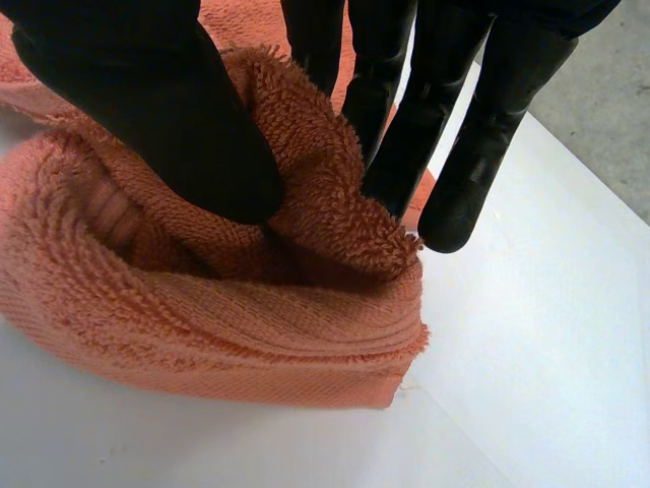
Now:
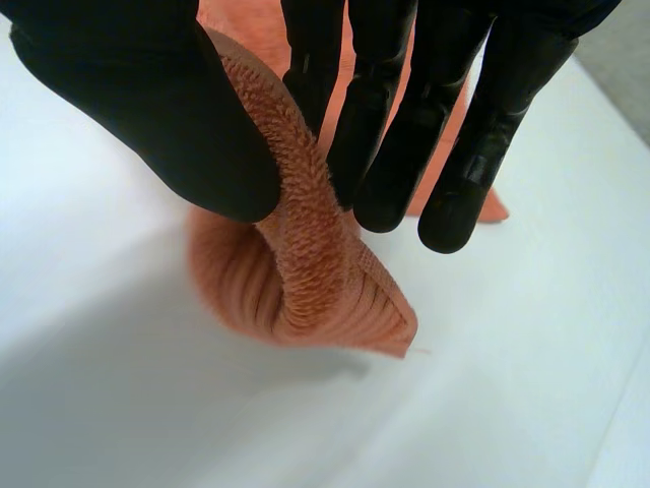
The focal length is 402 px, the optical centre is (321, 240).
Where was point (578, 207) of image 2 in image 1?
[533, 210]
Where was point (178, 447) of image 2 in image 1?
out of view
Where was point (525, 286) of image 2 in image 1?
[505, 309]
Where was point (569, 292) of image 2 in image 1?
[554, 310]
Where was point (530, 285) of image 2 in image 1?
[510, 307]
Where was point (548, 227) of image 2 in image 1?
[511, 233]
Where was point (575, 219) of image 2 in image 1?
[534, 222]
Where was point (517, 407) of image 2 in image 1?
out of view
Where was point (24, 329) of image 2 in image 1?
out of view
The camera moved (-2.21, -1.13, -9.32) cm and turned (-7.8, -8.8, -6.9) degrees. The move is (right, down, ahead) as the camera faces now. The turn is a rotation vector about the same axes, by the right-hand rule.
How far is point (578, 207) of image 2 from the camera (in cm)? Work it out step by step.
Same point in image 1: (533, 210)
Lens distortion: small
Corrected for the turn = (533, 210) rotated by (7.8, 8.8, 6.9) degrees = (630, 181)
Disparity in x = 630 − 578 = 52 px
Pixels from centre = 630 − 321 = 309 px
Depth = (focal length × move right − pixels from centre × move ahead) ÷ disparity = (402 × (-2.21) − 309 × (-9.32)) ÷ 52 = (-888.42 − (-2879.88)) ÷ 52 = 1991.46 ÷ 52 = 38.3 cm
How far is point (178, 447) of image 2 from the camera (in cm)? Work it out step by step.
Same point in image 1: out of view, so can't triangulate
Estimated depth ≈ 17.0 cm
